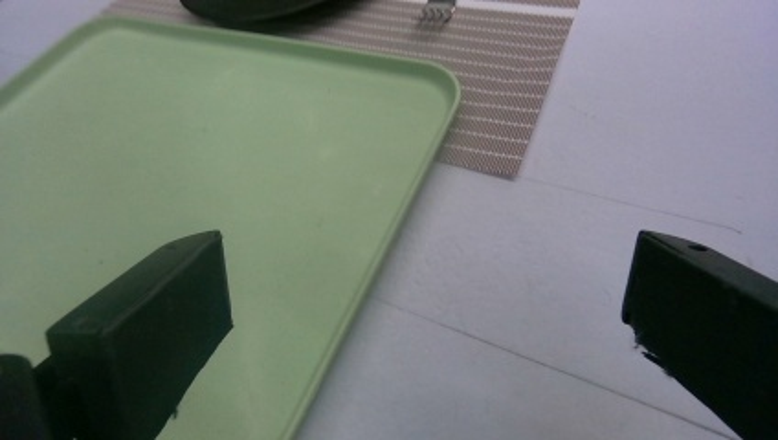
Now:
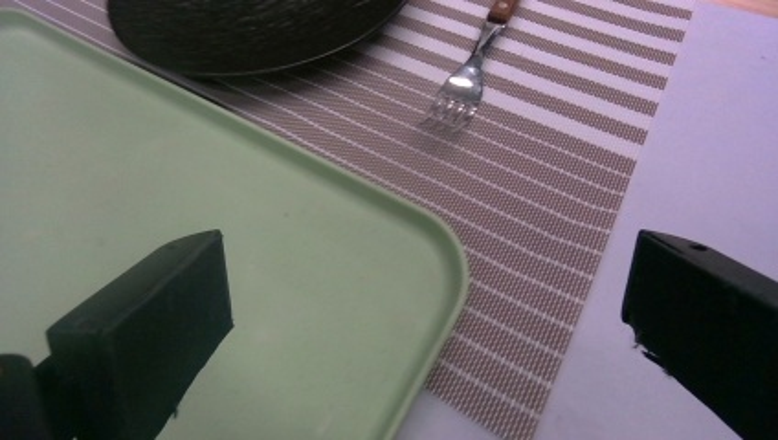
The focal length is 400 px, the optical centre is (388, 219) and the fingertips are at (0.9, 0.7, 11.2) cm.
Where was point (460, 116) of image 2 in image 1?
[443, 16]
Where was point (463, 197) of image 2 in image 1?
[449, 60]
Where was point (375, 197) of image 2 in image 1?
[390, 64]
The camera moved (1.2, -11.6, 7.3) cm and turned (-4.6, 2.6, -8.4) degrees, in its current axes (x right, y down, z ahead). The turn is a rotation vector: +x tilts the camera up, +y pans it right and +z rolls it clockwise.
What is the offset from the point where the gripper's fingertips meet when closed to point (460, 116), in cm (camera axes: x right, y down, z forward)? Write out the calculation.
Same point in image 1: (443, 16)
Lens distortion: small
Corrected for the turn = (443, 16) rotated by (4.6, -2.6, 8.4) degrees = (459, -15)
Shift in y = -15 − 116 = -131 px
Pixels from centre = -15 − 219 = -234 px
Depth = (focal length × move down − pixels from centre × move ahead) ÷ shift = (400 × (-11.6) − (-234) × 7.3) ÷ (-131) = (-4640 − (-1708.2)) ÷ (-131) = -2931.8 ÷ (-131) = 22.4 cm
Right of the camera = (x − centre x) × depth ÷ focal length = (460 − 388) × 22.4 ÷ 400 = 4.0 cm
Down from the camera = (y − centre y) × depth ÷ focal length = (116 − 219) × 22.4 ÷ 400 = -5.8 cm
From the fingertips = (right, down, depth) − fingertips = (4.0, -5.8, 22.4) − (0.9, 0.7, 11.2) = (3.1, -6.5, 11.2) cm
Would closing now pinch that exact spot? no
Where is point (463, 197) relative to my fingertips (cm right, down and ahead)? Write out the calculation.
Same point in image 1: (449, 60)
Lens distortion: small
Corrected for the turn = (449, 60) rotated by (4.6, -2.6, 8.4) degrees = (458, 33)
Shift in y = 33 − 197 = -164 px
Pixels from centre = 33 − 219 = -186 px
Depth = (focal length × move down − pixels from centre × move ahead) ÷ shift = (400 × (-11.6) − (-186) × 7.3) ÷ (-164) = (-4640 − (-1357.8)) ÷ (-164) = -3282.2 ÷ (-164) = 20.0 cm
Right of the camera = (x − centre x) × depth ÷ focal length = (463 − 388) × 20.0 ÷ 400 = 3.8 cm
Down from the camera = (y − centre y) × depth ÷ focal length = (197 − 219) × 20.0 ÷ 400 = -1.1 cm
From the fingertips = (right, down, depth) − fingertips = (3.8, -1.1, 20.0) − (0.9, 0.7, 11.2) = (2.9, -1.8, 8.8) cm
Would closing now pinch that exact spot? no
